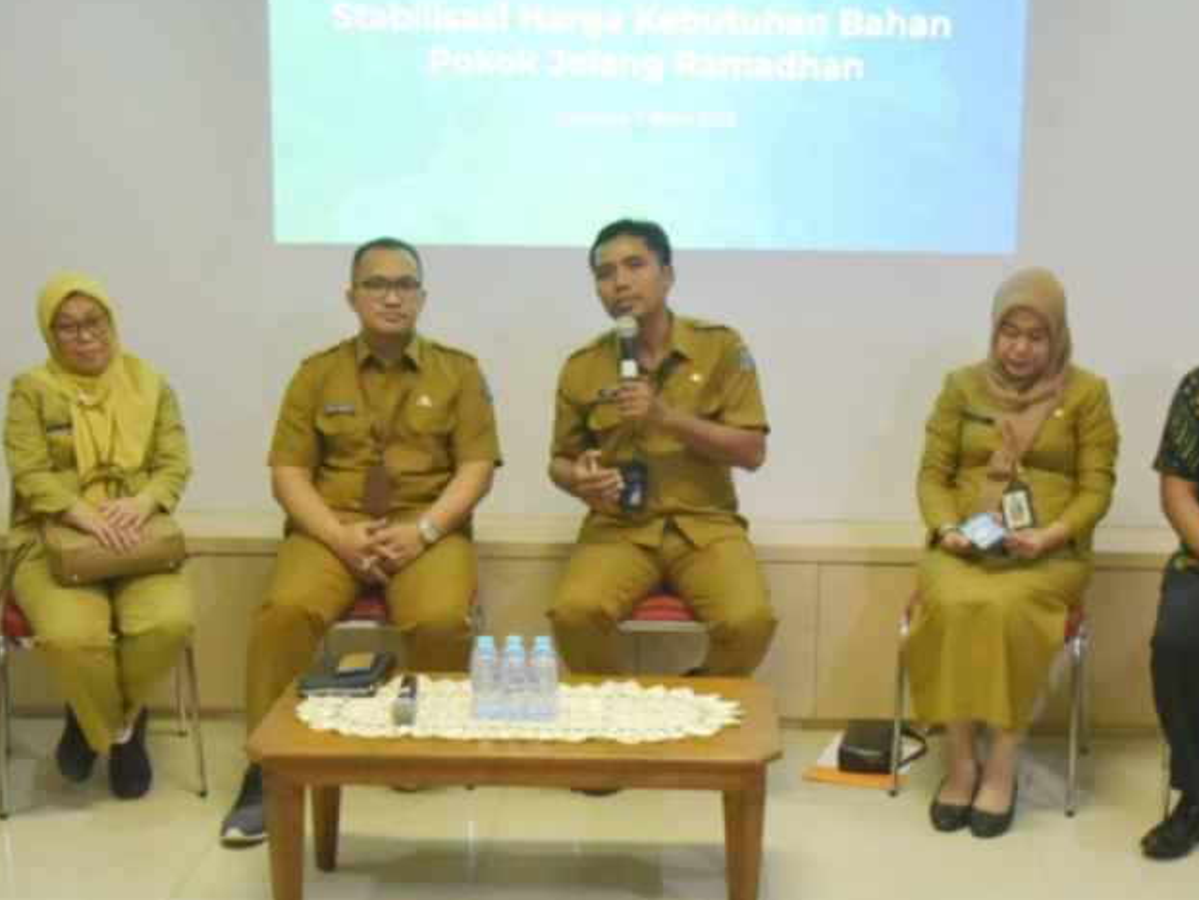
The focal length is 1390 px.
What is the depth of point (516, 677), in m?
2.81
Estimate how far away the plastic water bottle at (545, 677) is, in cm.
279.7
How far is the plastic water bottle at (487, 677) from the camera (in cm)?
282.0
